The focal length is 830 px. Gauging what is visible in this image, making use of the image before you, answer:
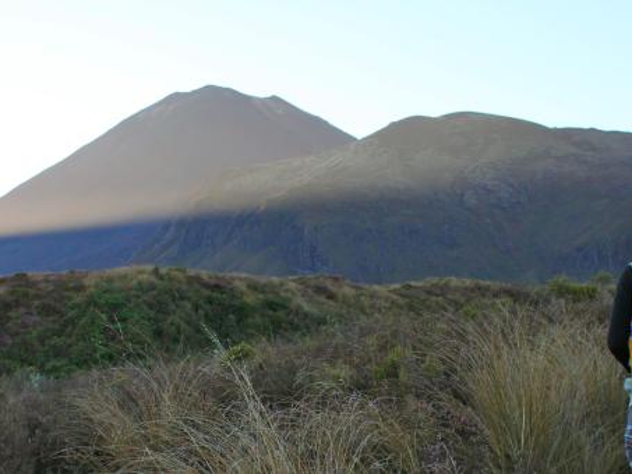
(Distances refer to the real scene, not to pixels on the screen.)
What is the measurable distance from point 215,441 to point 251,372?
209cm

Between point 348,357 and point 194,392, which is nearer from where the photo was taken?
point 194,392

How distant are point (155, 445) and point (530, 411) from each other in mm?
2319

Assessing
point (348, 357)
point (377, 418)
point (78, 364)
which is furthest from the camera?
point (78, 364)

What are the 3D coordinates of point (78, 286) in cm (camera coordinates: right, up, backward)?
(-654, -137, -2289)

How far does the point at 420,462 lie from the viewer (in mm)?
4280

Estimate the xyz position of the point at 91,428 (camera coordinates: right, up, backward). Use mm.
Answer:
(-1552, -1326, -5737)

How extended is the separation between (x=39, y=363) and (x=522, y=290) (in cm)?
1625

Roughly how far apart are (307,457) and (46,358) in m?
15.3

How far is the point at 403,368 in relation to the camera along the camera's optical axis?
6385 millimetres

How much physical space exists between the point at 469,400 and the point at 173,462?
2.48m

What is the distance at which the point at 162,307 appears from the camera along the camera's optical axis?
22.0 meters

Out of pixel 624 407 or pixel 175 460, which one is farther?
pixel 624 407

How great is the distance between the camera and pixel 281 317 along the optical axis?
886 inches

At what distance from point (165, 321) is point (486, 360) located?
16.0 m

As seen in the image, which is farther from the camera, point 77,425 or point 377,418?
point 77,425

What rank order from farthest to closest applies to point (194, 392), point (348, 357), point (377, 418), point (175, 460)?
point (348, 357) > point (194, 392) > point (377, 418) > point (175, 460)

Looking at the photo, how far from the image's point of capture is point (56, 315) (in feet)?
67.1

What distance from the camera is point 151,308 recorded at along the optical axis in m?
21.7

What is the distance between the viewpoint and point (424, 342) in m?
7.62

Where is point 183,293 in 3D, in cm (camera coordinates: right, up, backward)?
(-369, -158, -2310)

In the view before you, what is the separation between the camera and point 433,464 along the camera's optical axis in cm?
394

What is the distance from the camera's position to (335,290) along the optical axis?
88.4 ft
